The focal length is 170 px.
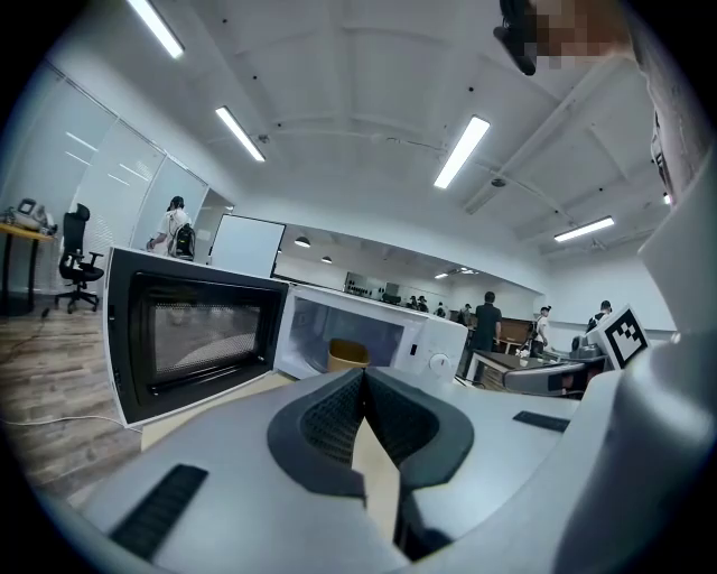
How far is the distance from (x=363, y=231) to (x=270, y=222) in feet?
5.689

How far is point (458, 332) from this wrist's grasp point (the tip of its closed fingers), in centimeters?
26.0

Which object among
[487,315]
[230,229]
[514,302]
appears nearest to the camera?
[230,229]

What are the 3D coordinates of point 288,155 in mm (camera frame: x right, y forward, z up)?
(-1513, 2896, 2793)

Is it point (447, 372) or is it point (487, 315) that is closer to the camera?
point (447, 372)

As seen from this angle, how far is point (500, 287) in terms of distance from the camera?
3.817 metres

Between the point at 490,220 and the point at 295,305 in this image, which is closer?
the point at 295,305

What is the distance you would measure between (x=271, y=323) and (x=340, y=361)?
0.620 ft

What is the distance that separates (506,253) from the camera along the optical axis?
10.133 ft

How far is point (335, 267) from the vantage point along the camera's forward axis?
4.487 meters

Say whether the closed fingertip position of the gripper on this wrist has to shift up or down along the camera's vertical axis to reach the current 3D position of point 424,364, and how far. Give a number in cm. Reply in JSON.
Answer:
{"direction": "down", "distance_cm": 9.8}

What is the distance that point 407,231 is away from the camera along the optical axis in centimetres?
321.6

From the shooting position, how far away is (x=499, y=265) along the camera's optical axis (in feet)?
10.223

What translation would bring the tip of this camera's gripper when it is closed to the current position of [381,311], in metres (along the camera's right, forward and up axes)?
(0.038, 0.251, 0.001)

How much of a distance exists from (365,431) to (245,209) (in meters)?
4.556

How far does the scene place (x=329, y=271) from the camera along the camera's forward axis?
4.499 meters

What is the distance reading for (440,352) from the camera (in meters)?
0.297

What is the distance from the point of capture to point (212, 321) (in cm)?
23.2

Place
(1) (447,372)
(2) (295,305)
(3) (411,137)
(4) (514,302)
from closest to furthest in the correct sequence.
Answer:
(1) (447,372) → (2) (295,305) → (3) (411,137) → (4) (514,302)

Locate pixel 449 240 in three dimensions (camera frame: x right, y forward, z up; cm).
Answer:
(184.3, 317.7, 95.6)

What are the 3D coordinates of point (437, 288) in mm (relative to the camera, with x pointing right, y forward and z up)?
(2057, 4264, -46)

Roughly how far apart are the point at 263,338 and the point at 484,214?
4371 millimetres

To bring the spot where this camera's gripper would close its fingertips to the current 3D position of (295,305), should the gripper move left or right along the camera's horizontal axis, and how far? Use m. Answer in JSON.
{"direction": "left", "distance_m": 0.176}

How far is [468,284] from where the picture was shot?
409.9 centimetres

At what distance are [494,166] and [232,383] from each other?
3.430m

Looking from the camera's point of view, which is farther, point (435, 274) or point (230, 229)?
point (435, 274)

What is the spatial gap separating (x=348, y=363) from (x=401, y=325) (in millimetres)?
160
